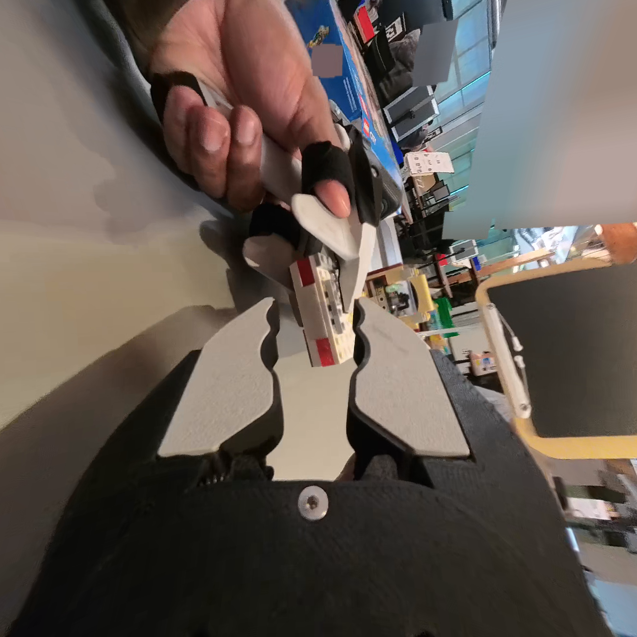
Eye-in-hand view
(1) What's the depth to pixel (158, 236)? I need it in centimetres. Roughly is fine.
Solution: approx. 15 centimetres
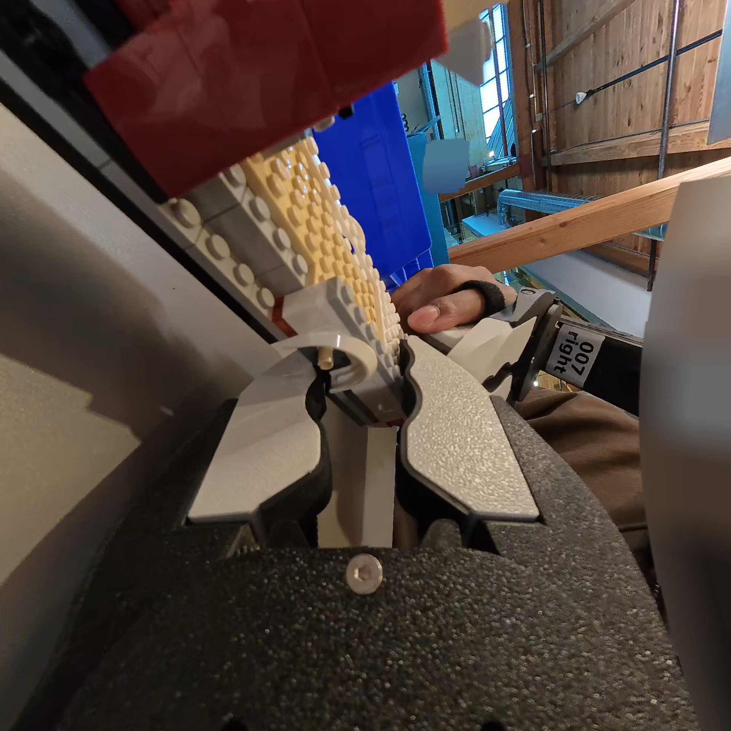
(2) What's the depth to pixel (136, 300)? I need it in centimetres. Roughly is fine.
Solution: approx. 10 centimetres
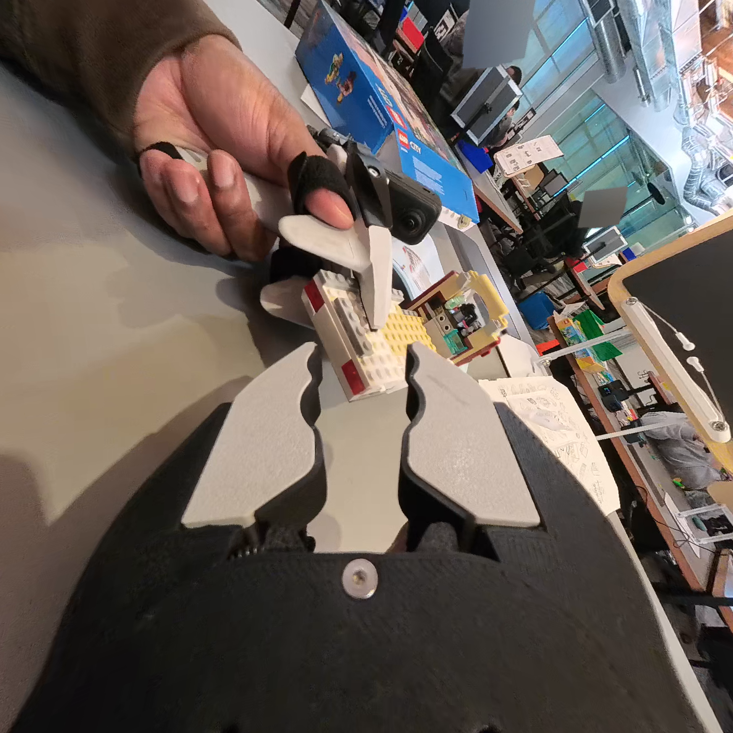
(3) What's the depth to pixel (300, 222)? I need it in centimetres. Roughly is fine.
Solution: approx. 16 centimetres
